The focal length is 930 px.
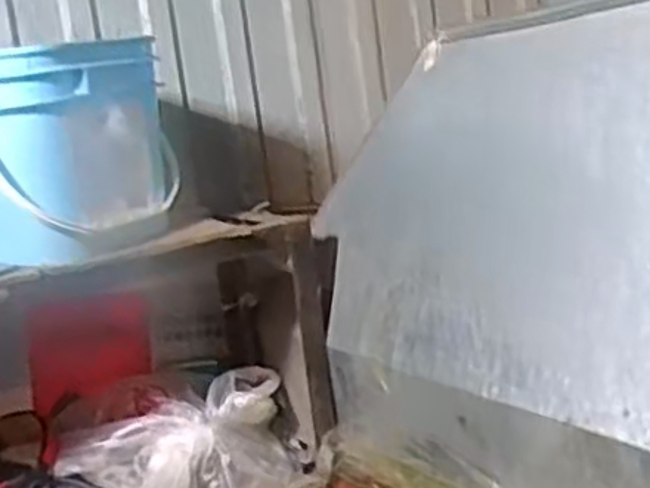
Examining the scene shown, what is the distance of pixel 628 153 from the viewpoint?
71.6 centimetres

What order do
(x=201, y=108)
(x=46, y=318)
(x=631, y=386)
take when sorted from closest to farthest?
(x=631, y=386)
(x=46, y=318)
(x=201, y=108)

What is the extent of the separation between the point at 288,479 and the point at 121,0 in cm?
64.2

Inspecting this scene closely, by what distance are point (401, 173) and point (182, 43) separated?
0.406m

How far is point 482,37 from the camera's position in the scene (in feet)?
2.953

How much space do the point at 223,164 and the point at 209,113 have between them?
73mm

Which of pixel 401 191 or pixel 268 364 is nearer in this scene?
pixel 401 191

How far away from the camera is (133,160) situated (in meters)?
0.966

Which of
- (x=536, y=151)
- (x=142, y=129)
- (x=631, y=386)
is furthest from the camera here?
(x=142, y=129)

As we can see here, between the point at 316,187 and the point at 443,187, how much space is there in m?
0.421

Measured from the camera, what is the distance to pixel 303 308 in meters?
1.048

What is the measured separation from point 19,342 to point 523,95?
65.0cm

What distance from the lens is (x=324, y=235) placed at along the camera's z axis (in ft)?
3.529

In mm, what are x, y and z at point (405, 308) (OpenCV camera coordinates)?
(80, 64, 930)

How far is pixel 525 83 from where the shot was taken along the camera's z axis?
33.21 inches

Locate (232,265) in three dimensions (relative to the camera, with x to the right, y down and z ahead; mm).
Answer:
(-116, 27, 1161)

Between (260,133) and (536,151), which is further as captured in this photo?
(260,133)

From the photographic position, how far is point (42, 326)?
1102 millimetres

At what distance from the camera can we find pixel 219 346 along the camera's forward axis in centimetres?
130.0

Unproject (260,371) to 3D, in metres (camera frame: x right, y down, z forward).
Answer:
(-0.081, 0.161, 1.167)

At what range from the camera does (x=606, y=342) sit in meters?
0.699

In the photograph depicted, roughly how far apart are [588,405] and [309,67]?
0.747 metres

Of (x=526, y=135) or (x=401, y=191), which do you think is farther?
(x=401, y=191)
